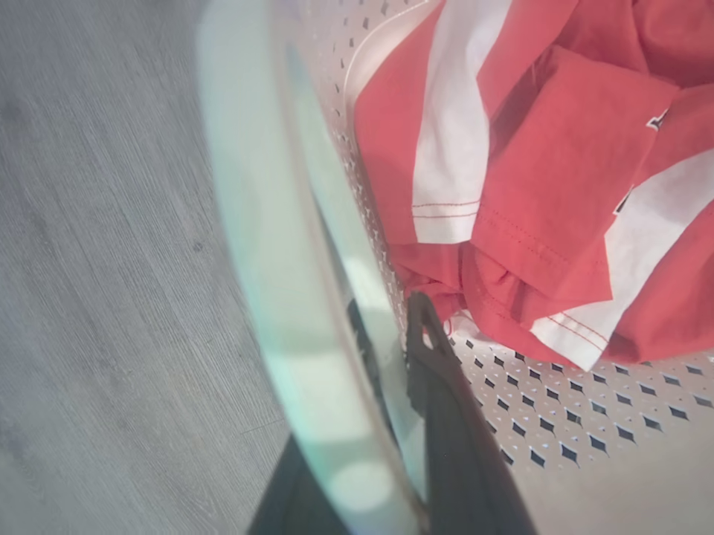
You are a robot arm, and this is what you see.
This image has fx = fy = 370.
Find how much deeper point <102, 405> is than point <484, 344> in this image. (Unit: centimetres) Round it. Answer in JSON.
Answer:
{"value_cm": 29}
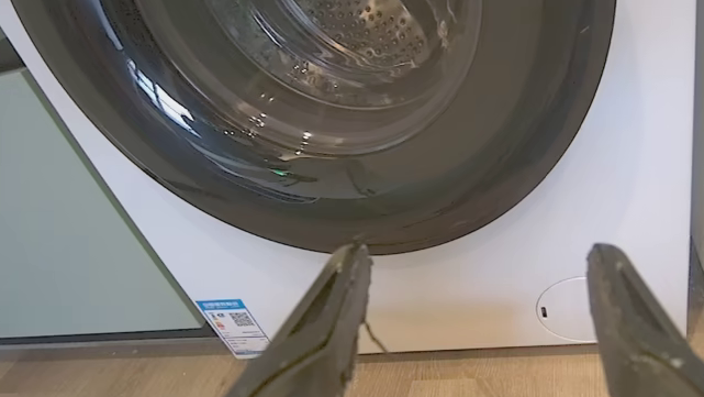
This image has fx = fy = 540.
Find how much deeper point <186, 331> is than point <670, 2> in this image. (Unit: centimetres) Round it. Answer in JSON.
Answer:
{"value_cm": 46}
